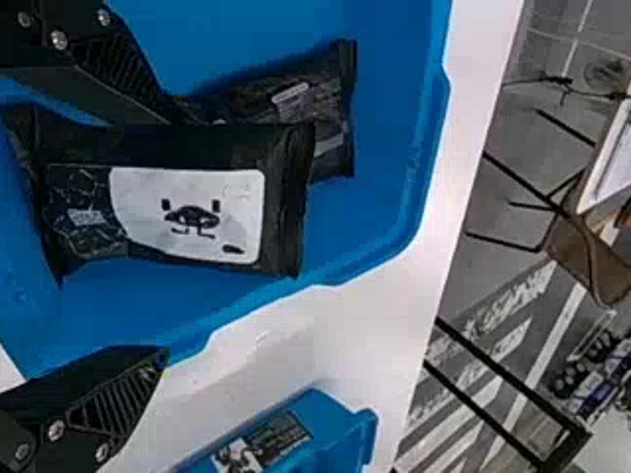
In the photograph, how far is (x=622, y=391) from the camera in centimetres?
748.1

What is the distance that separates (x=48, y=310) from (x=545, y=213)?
3.137 metres

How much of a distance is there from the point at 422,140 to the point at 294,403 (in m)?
0.324

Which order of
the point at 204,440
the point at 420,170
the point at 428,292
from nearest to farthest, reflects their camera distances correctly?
1. the point at 420,170
2. the point at 204,440
3. the point at 428,292

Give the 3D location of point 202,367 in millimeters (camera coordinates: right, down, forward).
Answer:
(-94, 109, 356)

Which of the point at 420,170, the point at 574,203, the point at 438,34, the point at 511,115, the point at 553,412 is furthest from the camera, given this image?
the point at 511,115

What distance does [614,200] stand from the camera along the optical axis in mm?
3797

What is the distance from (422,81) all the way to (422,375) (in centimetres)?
298.2

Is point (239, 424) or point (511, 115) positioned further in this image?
point (511, 115)

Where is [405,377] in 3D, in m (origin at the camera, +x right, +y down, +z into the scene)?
(0.136, 0.214, 0.644)

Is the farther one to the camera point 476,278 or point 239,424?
point 476,278

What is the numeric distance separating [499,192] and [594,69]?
1.118m

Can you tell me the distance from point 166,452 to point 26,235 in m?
0.274

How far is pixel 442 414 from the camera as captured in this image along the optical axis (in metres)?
3.745

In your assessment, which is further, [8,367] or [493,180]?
[493,180]

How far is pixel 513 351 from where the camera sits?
13.771 ft

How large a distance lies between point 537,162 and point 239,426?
2.413m

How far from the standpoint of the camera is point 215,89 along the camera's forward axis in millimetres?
238

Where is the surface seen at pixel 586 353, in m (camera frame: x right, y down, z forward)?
(4.743, 2.057, 7.336)

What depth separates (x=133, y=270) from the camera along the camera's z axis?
247 mm

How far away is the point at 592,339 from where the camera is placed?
7251mm

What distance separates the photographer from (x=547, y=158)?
2413mm

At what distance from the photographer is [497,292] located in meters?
3.042
